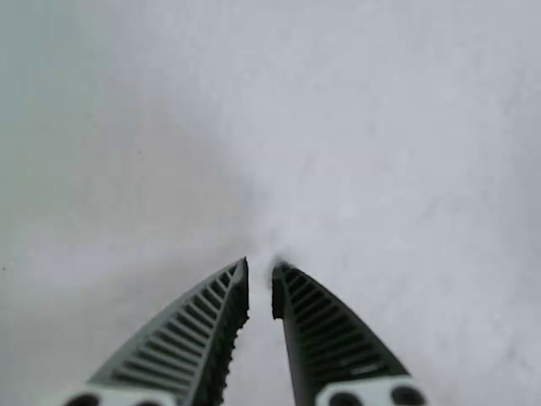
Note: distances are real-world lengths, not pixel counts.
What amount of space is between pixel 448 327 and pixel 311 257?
0.063m

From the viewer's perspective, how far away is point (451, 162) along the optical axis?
14.9 centimetres

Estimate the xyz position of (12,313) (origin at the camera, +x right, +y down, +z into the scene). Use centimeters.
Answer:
(-10.0, 4.3, 14.8)

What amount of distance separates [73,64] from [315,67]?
0.294ft

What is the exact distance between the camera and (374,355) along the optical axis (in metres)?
0.087

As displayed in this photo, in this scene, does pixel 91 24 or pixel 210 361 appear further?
pixel 91 24

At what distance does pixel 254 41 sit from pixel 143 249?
8.9cm

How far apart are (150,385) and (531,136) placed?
15.8cm

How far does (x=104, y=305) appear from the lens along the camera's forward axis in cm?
14.9

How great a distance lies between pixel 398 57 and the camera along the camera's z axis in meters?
0.145

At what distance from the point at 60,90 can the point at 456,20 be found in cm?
15.0

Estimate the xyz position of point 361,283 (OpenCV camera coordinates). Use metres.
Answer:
(0.036, 0.032, 0.152)

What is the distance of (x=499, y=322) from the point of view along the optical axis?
0.155 metres

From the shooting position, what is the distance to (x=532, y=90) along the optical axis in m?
0.148

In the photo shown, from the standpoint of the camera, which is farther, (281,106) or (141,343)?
(281,106)

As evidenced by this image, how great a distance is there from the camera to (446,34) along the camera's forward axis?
0.475ft

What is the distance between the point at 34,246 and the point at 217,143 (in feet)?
0.263

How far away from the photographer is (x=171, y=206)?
0.147m

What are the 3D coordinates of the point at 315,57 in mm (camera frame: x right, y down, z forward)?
(17, -55, 144)

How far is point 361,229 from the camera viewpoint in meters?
0.150
